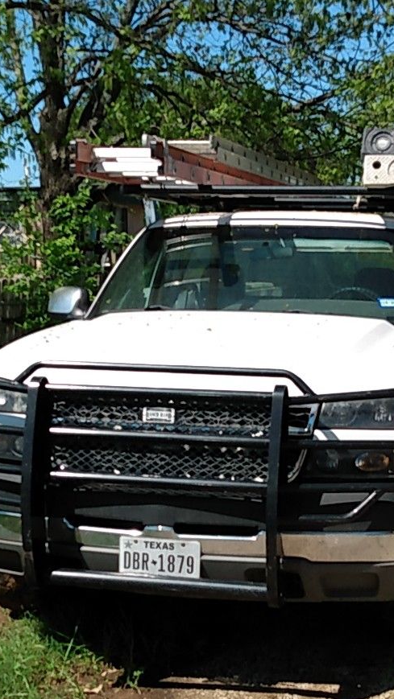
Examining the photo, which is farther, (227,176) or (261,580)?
(227,176)

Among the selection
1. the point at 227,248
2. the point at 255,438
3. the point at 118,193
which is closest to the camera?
the point at 255,438

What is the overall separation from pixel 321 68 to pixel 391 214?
7.00 m

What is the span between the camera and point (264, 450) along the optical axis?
445 centimetres

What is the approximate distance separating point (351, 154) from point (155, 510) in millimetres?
9803

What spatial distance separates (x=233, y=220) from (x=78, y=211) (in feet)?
13.4

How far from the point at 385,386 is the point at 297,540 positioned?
0.69 meters

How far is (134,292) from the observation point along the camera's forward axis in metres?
6.35

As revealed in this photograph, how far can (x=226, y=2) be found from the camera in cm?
1251

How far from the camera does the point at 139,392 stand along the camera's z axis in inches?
179

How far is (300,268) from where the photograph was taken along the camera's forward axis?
6.11 meters

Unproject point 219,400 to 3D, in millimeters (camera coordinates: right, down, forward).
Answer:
(86, 195, 4447)

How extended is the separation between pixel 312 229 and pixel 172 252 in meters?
0.79

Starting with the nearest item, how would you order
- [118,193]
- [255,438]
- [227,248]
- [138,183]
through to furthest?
1. [255,438]
2. [227,248]
3. [138,183]
4. [118,193]

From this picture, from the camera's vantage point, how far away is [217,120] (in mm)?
12980

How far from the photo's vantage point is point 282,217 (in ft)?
20.7

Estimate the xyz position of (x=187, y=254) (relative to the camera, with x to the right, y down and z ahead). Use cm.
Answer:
(-5, -51, 636)

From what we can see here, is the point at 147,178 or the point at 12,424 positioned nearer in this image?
the point at 12,424

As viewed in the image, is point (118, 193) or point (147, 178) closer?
point (147, 178)

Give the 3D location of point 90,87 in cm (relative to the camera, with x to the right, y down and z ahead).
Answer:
(-116, -286, 1308)

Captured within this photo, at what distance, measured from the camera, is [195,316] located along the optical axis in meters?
5.60

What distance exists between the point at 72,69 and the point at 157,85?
92 cm

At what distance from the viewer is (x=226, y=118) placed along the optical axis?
13003 millimetres
